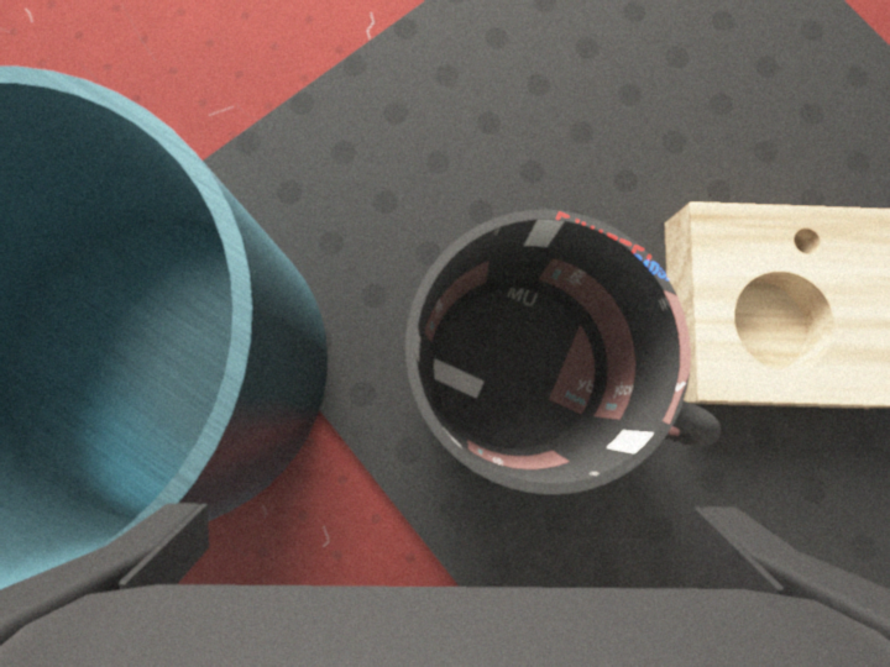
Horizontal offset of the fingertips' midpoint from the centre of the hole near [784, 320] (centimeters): 16.1
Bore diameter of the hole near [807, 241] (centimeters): 1.2
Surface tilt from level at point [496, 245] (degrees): 89
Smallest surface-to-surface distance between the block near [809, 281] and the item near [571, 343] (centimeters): 1.4
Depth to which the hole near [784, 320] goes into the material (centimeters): 1.9
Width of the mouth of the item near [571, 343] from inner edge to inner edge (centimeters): 8.5
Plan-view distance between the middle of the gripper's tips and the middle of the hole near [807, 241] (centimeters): 18.9
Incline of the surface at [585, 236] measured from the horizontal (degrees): 90
